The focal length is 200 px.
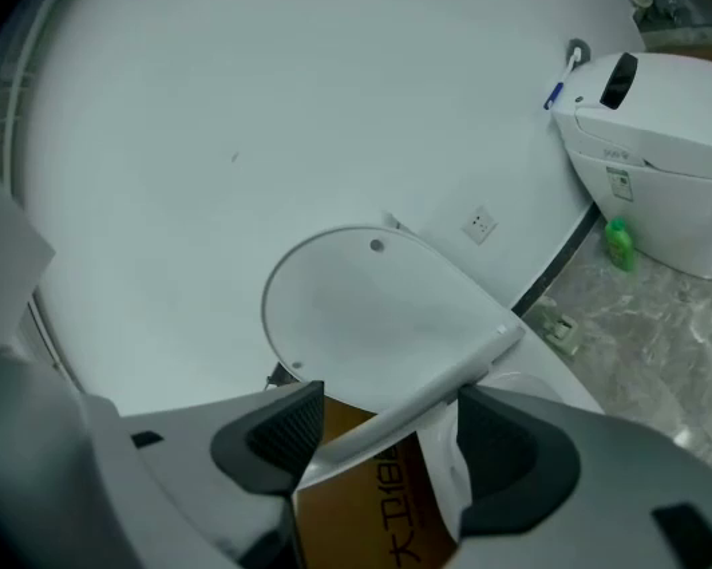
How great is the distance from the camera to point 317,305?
0.313 m

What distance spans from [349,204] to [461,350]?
0.396 metres

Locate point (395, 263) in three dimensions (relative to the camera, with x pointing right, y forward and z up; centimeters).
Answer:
(5.4, 27.5, 3.0)

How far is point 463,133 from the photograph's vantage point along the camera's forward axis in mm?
369

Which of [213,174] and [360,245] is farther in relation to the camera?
[213,174]

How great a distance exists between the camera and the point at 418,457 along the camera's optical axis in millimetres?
454

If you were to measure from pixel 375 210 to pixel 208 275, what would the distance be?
49.6 cm

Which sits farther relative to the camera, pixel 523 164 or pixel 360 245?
pixel 523 164

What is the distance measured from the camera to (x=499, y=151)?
384mm

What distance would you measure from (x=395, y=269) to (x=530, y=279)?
0.628 metres

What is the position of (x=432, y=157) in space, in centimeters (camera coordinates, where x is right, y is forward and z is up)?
(17.2, 40.1, 29.9)

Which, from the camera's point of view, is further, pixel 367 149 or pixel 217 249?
pixel 217 249

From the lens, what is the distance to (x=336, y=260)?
0.923 ft

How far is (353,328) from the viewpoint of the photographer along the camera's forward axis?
1.073 ft

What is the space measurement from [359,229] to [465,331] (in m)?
0.252

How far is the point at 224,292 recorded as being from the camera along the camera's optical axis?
554 millimetres

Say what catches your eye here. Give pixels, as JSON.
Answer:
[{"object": "seat", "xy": [422, 394]}]

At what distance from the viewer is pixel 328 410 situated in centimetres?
47.9
